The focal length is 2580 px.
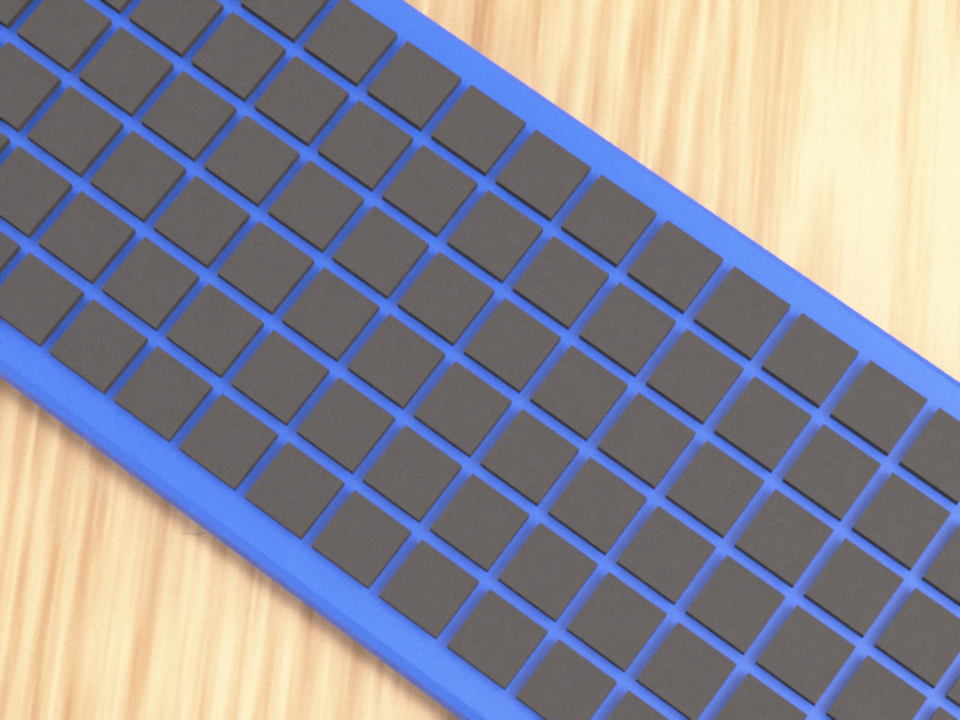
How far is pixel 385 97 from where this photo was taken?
0.609m

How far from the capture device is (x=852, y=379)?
59.2cm

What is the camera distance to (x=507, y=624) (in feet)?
1.877

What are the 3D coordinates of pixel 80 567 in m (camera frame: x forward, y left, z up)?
(0.593, 0.092, -0.048)

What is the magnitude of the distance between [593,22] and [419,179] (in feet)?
0.216

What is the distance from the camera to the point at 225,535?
0.583 metres

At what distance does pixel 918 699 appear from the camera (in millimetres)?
568

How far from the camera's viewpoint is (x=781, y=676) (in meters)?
0.569

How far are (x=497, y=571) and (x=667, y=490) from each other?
0.043 meters

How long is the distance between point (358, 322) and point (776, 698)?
127 mm

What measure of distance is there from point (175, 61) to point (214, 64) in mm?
10

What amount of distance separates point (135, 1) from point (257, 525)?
13.3 cm

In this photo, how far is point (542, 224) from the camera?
603 mm

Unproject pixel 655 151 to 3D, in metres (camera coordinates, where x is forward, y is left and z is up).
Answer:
(0.624, -0.042, 0.050)

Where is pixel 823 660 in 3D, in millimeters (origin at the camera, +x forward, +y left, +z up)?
(570, -76, -66)

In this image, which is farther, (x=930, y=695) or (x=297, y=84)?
(x=297, y=84)

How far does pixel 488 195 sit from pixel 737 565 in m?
0.104

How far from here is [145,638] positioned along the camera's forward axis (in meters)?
0.588

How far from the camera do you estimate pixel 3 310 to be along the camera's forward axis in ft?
1.946
